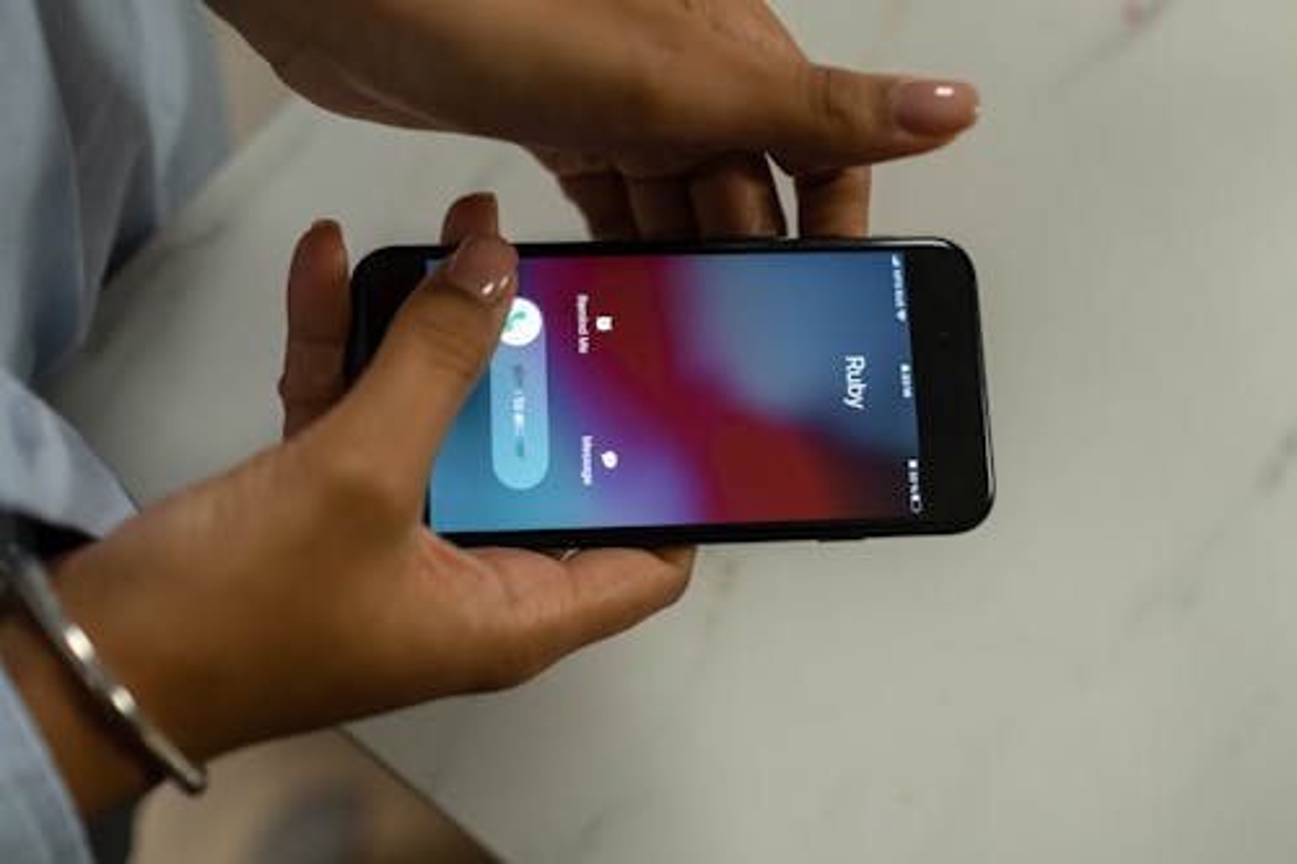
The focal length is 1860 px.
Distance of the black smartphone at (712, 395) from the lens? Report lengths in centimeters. 40.4 cm
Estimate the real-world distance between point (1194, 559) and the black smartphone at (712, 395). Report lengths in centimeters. 12.1 cm
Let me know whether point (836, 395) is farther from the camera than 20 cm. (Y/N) Y
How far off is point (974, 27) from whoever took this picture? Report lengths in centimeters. 46.1 cm
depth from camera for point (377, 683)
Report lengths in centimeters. 33.3 cm
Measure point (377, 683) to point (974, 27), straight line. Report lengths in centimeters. 23.3 cm
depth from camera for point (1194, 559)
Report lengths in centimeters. 42.9 cm
